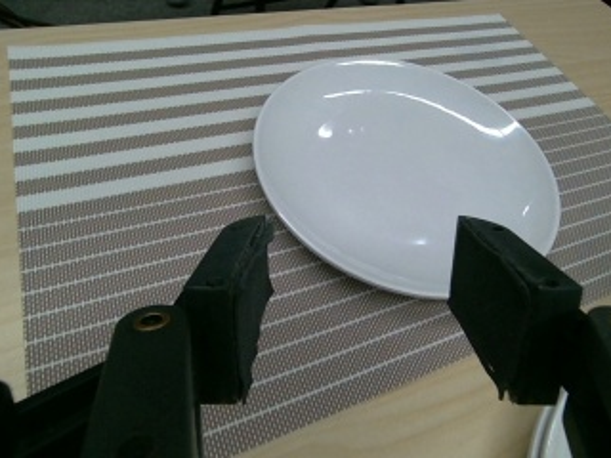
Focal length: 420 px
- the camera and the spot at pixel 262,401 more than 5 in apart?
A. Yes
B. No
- A
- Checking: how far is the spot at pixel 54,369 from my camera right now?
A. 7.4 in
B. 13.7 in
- A
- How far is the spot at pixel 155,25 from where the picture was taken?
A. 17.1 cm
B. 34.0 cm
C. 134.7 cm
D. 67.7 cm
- B
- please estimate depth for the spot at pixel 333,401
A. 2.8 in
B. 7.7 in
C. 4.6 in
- B
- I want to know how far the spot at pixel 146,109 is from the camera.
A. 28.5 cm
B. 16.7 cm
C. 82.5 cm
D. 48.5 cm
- A
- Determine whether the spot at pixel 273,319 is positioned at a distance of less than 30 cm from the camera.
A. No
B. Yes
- B
